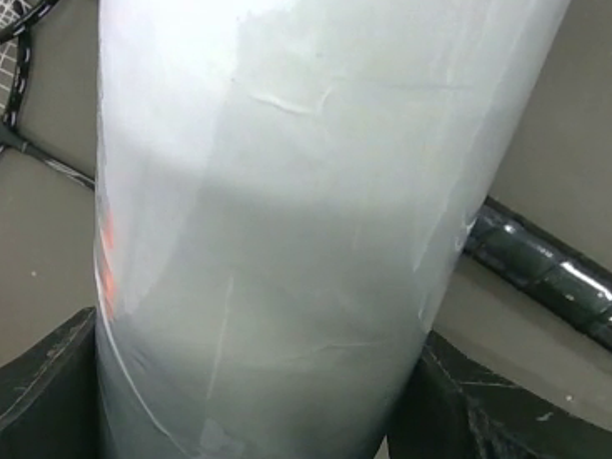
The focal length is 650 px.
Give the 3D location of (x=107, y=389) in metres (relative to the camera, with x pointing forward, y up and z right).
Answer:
(0.109, -0.028, -0.034)

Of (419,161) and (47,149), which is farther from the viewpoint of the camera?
(47,149)

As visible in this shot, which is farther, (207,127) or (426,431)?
(426,431)

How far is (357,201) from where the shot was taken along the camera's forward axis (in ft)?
0.258

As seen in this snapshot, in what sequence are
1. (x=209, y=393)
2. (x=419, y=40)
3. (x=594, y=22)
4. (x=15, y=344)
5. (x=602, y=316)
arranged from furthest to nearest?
(x=15, y=344), (x=594, y=22), (x=602, y=316), (x=209, y=393), (x=419, y=40)

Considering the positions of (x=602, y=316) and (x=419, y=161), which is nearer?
(x=419, y=161)

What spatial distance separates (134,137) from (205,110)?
0.012 metres

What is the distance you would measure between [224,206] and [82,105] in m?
0.326

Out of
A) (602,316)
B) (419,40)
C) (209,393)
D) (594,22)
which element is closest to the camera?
(419,40)

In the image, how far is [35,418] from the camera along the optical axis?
0.090m

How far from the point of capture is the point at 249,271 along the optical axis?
0.270ft

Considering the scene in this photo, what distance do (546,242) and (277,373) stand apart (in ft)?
0.617

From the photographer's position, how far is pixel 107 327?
4.03 inches

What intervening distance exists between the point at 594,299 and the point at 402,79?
0.199 metres

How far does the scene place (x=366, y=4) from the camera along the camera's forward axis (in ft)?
0.221

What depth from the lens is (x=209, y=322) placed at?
3.44 inches

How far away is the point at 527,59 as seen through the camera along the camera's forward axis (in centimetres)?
8.0

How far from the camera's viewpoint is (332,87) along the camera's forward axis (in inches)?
2.80

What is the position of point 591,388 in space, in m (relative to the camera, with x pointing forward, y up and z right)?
(0.259, -0.061, 0.109)

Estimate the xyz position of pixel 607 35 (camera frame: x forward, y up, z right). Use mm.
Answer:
(277, 78, 122)

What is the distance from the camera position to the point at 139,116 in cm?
7.8

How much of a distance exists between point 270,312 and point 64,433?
0.147ft
